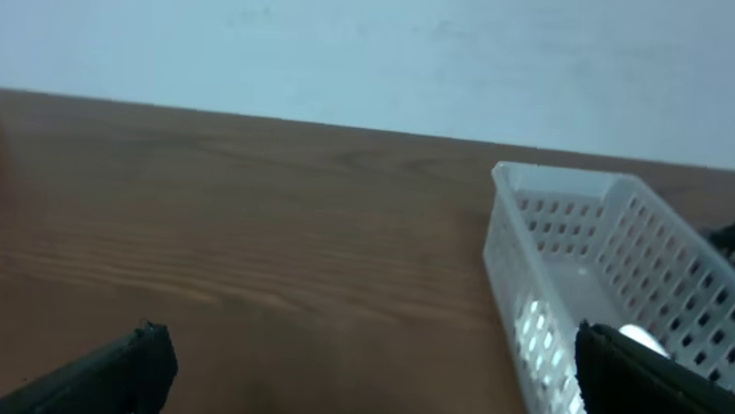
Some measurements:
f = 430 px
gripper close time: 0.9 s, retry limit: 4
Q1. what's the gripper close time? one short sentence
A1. The gripper close time is 0.9 s.

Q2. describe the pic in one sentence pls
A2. A white basket with rows of small holes sits on a brown wood-grain surface against a pale background, with two black gripper fingertips at the bottom of the frame.

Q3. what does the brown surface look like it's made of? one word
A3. Wood

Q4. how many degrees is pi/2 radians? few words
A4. 90 degrees

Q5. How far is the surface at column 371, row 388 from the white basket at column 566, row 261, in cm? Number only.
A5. 22.9

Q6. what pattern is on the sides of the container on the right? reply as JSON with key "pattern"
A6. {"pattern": "rows of small holes"}

